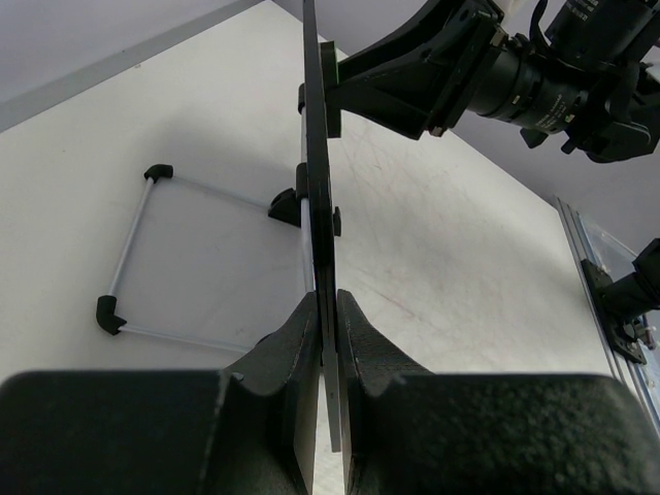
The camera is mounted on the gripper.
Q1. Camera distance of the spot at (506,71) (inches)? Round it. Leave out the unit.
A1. 12

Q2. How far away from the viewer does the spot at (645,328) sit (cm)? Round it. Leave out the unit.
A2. 66

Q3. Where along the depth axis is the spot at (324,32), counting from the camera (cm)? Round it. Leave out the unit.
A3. 78

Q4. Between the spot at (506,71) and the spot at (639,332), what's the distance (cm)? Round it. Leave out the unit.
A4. 57

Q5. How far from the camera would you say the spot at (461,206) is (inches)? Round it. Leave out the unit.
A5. 24

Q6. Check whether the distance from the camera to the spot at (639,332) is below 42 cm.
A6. no

